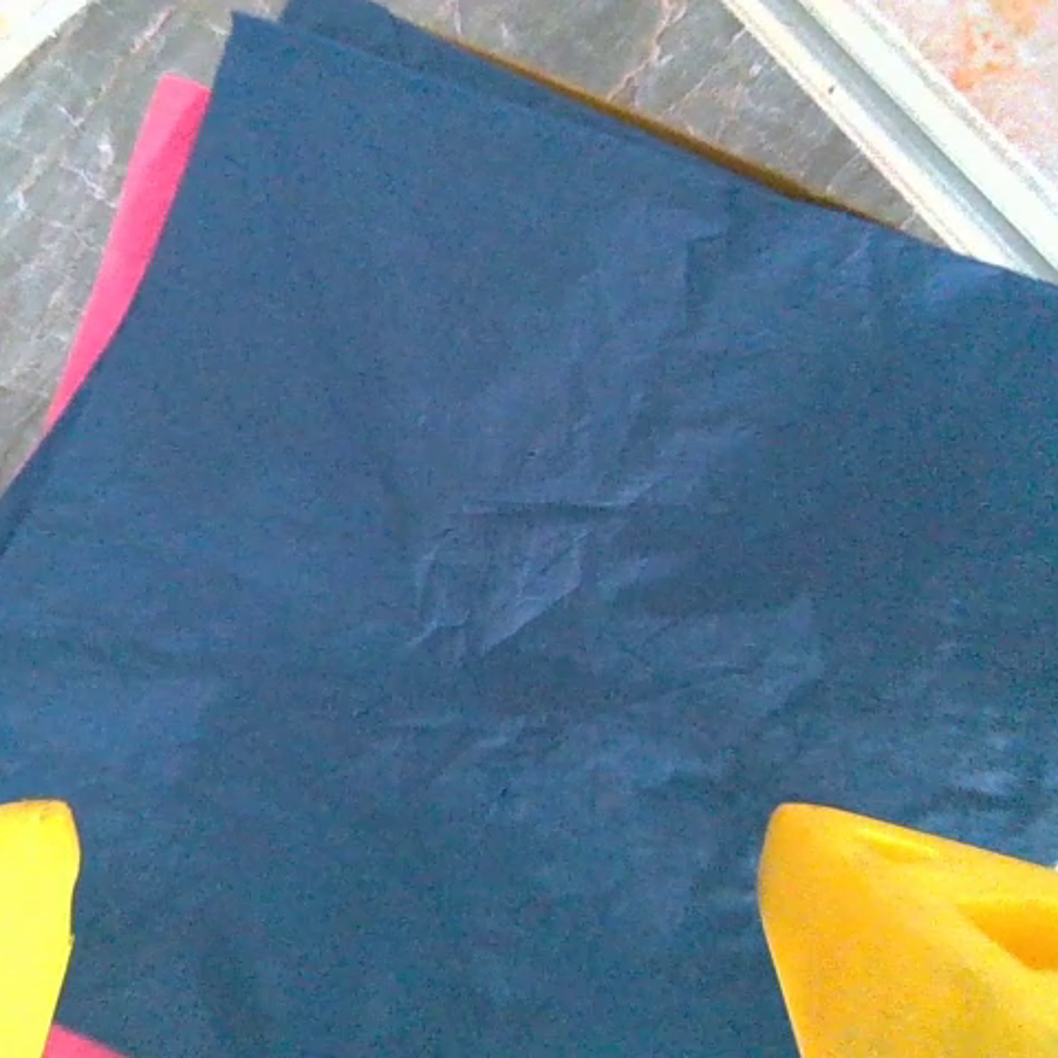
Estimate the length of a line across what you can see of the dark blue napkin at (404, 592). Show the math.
True size ≈ 19.9 cm
Endpoints: (45, 448), (1054, 853)
Size in the image = √((1054 − 45)² + (853 − 448)²) = 1087 px
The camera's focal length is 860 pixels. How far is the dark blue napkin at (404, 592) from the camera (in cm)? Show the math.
Depth = focal length × true size / size in the image = 860 × 19.9 / 1087 = 15.7 cm
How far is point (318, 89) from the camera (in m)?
0.17
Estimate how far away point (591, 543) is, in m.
0.16
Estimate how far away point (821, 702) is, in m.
0.15
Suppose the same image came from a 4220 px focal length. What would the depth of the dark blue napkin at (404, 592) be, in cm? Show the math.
Depth = focal length × true size / size in the image = 4220 × 19.9 / 1087 = 77.3 cm
